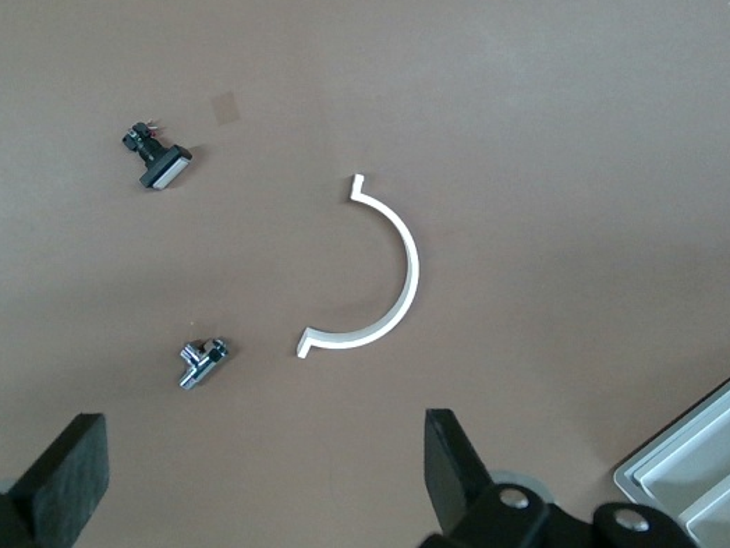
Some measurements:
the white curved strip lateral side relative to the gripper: Right.
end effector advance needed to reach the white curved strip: 381 mm.
